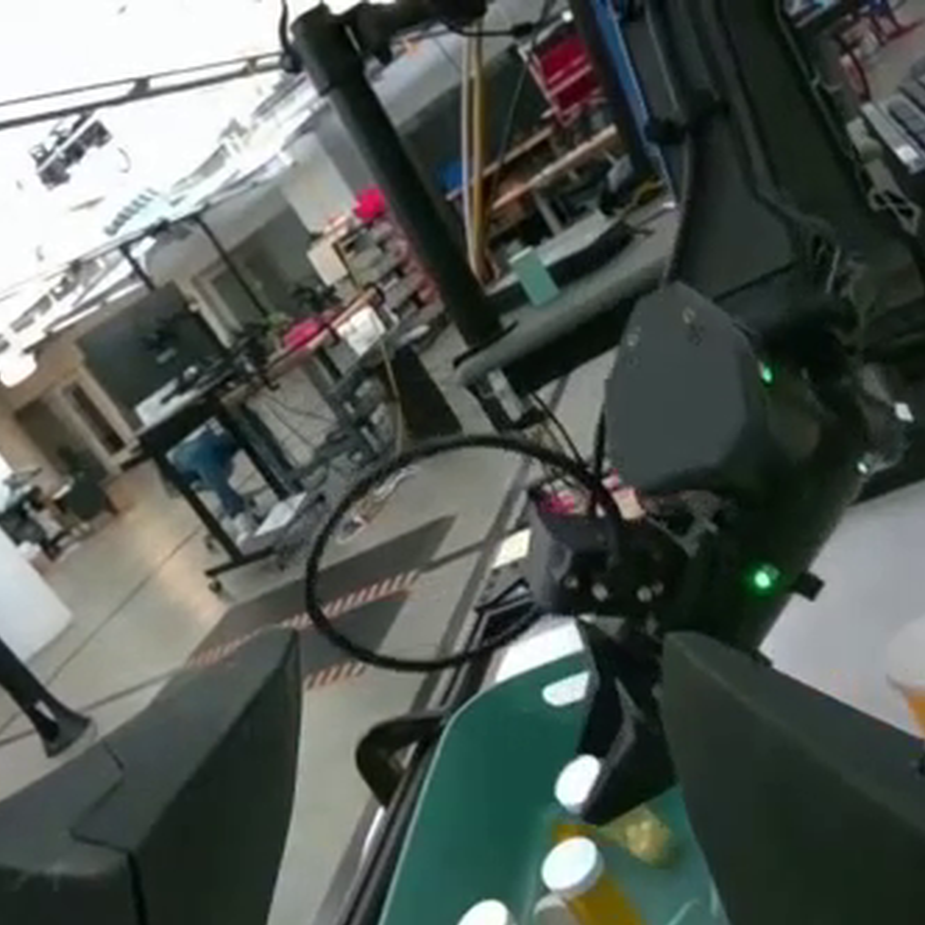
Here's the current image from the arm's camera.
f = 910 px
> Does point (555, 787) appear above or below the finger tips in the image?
below
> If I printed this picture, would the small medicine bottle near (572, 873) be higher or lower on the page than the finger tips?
lower
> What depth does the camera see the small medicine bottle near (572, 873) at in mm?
383
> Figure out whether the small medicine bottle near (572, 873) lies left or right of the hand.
right
